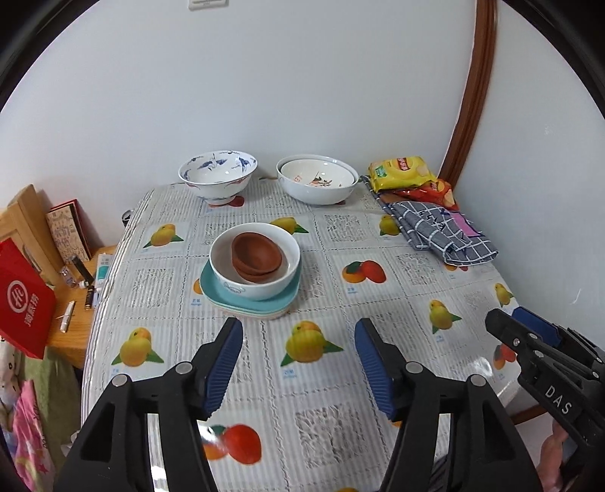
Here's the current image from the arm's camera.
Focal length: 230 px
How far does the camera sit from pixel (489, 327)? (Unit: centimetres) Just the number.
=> 12.6
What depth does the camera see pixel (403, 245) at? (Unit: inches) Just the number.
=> 18.3
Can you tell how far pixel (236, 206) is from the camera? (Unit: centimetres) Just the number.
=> 49.4
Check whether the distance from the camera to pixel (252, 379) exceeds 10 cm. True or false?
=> true
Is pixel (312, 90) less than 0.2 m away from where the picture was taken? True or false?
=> false
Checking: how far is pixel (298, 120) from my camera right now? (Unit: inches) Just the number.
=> 20.5
